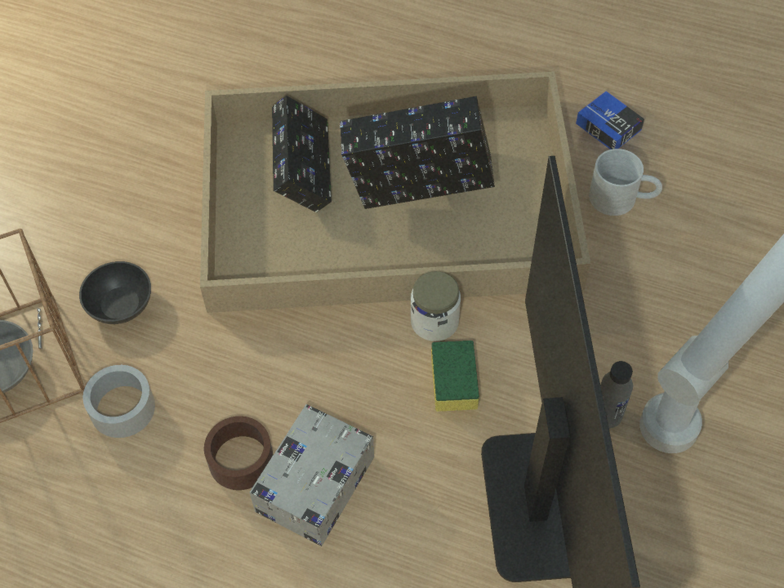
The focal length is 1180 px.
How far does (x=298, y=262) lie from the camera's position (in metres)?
1.903

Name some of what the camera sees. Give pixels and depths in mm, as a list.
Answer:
- jar [435, 306]: 1747 mm
- monitor [559, 438]: 1429 mm

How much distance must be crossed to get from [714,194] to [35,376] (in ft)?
3.699

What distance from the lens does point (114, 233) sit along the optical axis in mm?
1941

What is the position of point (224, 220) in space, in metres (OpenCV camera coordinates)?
(-0.278, -0.121, 1.949)

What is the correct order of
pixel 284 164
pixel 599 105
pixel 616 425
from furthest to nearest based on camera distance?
1. pixel 599 105
2. pixel 284 164
3. pixel 616 425

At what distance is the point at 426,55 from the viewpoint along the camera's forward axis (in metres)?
2.150

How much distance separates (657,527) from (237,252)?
2.570 ft

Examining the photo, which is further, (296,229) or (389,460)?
(296,229)

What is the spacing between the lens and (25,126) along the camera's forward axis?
81.37 inches

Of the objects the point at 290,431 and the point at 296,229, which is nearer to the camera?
the point at 290,431

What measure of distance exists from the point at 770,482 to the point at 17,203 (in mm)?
1279

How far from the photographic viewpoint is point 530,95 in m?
2.055

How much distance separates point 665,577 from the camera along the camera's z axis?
161.9 cm

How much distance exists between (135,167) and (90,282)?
259 millimetres

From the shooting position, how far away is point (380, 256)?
6.258 ft

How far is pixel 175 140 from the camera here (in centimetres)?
204.6

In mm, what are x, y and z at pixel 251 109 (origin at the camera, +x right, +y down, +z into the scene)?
(-244, -321, 2038)
